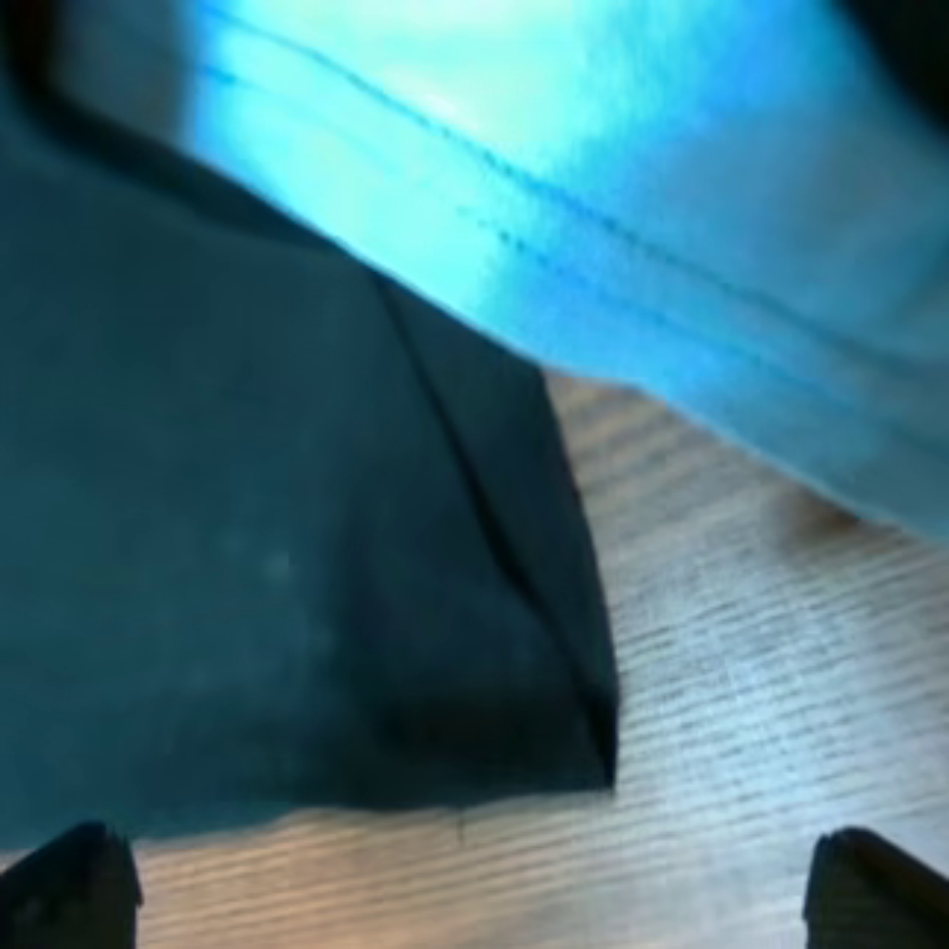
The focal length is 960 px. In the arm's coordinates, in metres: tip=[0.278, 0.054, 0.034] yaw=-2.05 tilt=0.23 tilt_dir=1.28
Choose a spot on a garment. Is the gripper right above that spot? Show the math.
Garment: at (60, 514)
Spot straight below the gripper: (541, 634)
Error right in the image ≈ -0.074 m
Error up in the image ≈ 0.009 m
Image right, in the arm's axes = (cos(yaw), sin(yaw)) = (cos(-2.05), sin(-2.05)) = (-0.461, -0.887)
Image up, in the arm's axes = (-sin(yaw), cos(yaw)) = (0.887, -0.461)
Move = error right · image right + error up · image up = -0.074 · (-0.461, -0.887) + 0.009 · (0.887, -0.461) = (0.042, 0.061) m
Goal = tip + move = (0.278, 0.054) + (0.042, 0.061) = (0.320, 0.115) m
Length of the move = √(0.042² + 0.061²) = 0.074 m
Lined up (within 0.02 m)? 0.074 ≥ 0.02, so no
